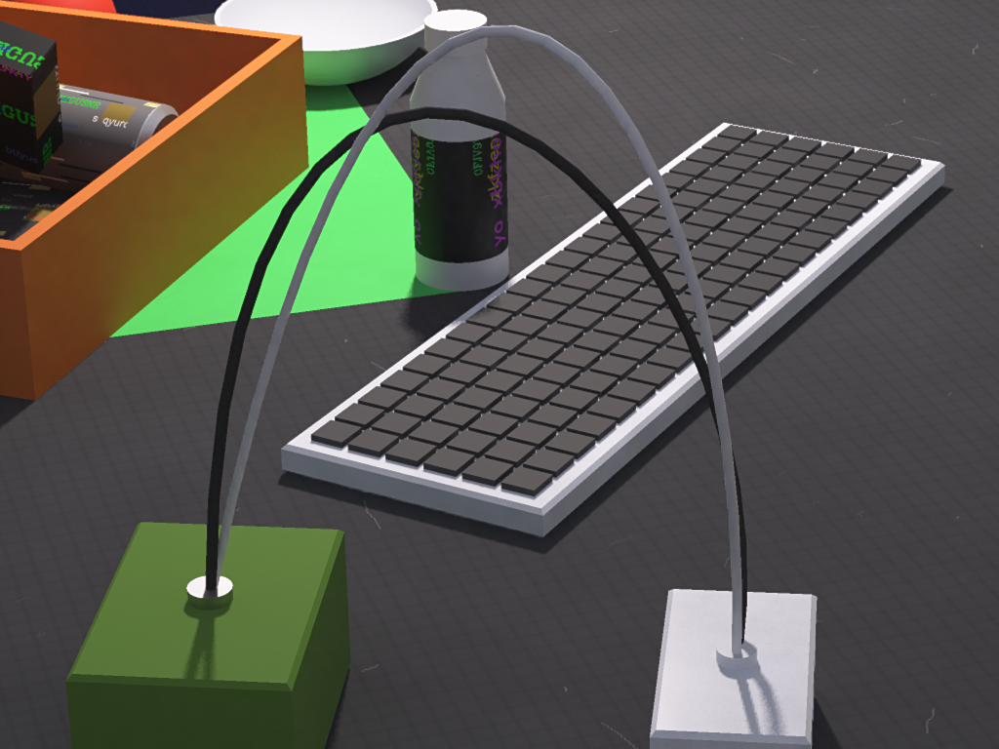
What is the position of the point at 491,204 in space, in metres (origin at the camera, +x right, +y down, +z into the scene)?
(-0.004, -0.083, 1.478)

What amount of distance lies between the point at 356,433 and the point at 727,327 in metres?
0.20

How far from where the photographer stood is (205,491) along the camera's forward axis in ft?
4.30

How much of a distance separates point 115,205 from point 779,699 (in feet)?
1.66

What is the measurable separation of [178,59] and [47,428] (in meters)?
0.33

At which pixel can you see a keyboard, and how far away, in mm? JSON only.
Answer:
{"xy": [609, 335], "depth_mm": 1407}

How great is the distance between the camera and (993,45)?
1.79m

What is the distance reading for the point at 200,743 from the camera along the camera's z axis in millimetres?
1063

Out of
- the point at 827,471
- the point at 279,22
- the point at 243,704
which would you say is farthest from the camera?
the point at 279,22

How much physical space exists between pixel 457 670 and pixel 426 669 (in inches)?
0.46

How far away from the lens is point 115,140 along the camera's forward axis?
4.978 feet

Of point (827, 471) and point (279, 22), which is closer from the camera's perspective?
point (827, 471)

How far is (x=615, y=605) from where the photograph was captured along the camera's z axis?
3.986 ft

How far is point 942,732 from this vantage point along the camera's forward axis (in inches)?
44.33

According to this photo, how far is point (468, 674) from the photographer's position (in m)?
1.17

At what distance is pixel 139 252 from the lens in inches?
57.81

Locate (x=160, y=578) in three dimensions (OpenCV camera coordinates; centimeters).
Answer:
(-12.5, 7.5, 111.8)

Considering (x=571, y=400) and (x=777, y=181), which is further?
(x=777, y=181)
